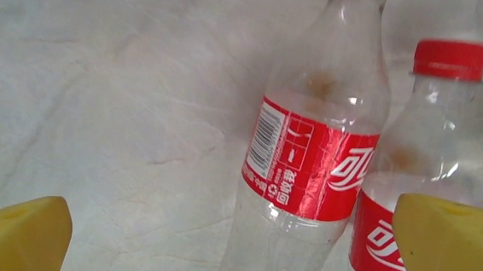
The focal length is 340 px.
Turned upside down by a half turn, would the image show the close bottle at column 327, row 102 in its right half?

No

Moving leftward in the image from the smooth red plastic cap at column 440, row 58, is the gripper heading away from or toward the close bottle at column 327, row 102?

Toward

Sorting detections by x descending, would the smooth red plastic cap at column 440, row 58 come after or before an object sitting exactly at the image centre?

Before

